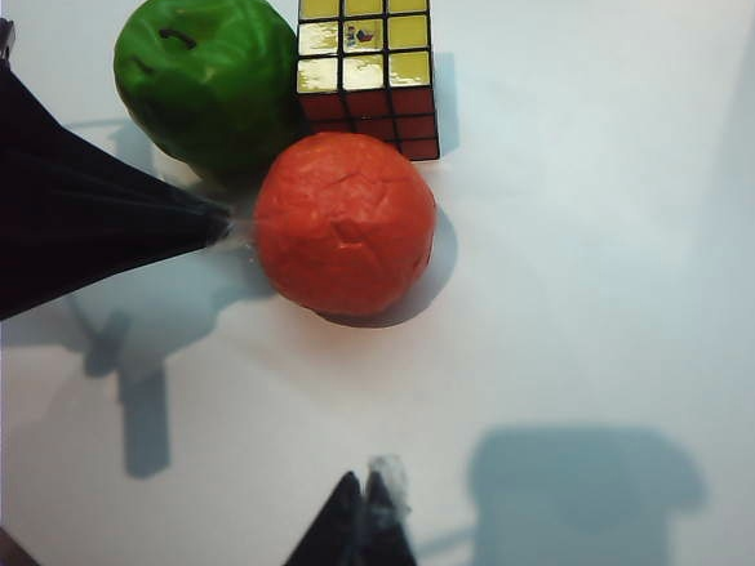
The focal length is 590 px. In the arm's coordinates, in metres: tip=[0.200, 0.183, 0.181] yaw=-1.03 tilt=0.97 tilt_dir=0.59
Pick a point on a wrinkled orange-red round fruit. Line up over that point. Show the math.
Wrinkled orange-red round fruit: at (345, 208)
Where the gripper would land: (427, 504)
Error right in the picture ~ -0.026 m
Error up in the picture ~ 0.093 m
Picture right, in the arm's axes = (cos(yaw), sin(yaw)) = (cos(-1.03), sin(-1.03)) = (0.515, -0.857)
Picture up, in the arm's axes = (-sin(yaw), cos(yaw)) = (0.857, 0.515)
Move = error right * picture right + error up * picture up = -0.026 * (0.515, -0.857) + 0.093 * (0.857, 0.515) = (0.066, 0.070) m
New position = tip + move = (0.200, 0.183) + (0.066, 0.070) = (0.266, 0.253) m
Distance to move = sqrt(0.066**2 + 0.070**2) = 0.096 m
Already lined up (within 0.02 m)? 0.096 >= 0.02, so no
